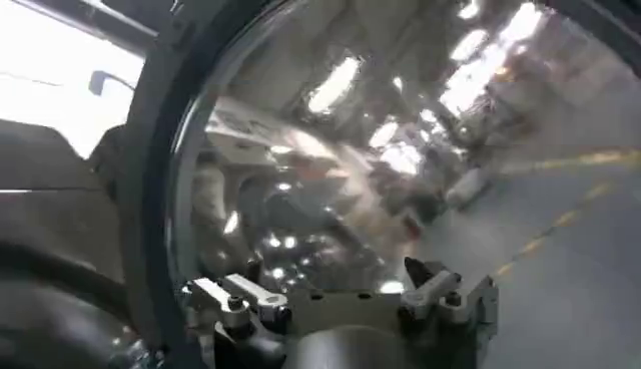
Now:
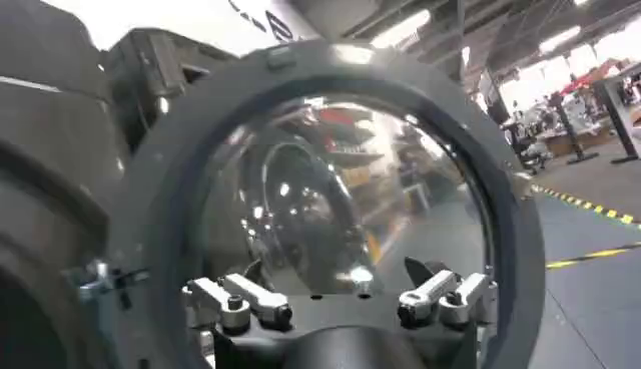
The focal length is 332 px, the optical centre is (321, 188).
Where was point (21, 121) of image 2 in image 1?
[28, 223]
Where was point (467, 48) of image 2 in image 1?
[397, 78]
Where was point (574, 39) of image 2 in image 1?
[482, 42]
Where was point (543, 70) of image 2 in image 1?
[470, 75]
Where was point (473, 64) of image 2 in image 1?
[409, 90]
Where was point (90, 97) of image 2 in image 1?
[85, 190]
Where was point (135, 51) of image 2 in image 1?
[113, 149]
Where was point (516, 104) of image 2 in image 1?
[459, 109]
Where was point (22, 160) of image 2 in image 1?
[38, 256]
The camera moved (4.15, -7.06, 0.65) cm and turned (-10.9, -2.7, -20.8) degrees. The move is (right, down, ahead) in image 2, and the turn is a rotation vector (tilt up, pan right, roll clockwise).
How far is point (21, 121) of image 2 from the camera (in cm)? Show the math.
Same point in image 1: (28, 223)
Lens distortion: small
With the camera's turn undone = (28, 223) rotated by (10.9, 2.7, 20.8) degrees = (65, 58)
Parallax in y = 58 - 121 = -63 px
Pixels from centre = 58 - 188 = -130 px
Depth = (focal length · move down - pixels from centre · move ahead) / parallax = (332 · (-7.06) - (-130) · 0.65) / (-63) = (-2343.92 - (-84.5)) / (-63) = -2259.42 / (-63) = 35.9 cm
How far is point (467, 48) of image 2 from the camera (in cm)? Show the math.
Same point in image 1: (397, 78)
Lens distortion: small
With the camera's turn undone = (397, 78) rotated by (10.9, 2.7, 20.8) degrees = (470, 43)
Parallax in y = 43 - 48 = -5 px, too small to triangulate
Depth by eye ≈ 807.2 cm
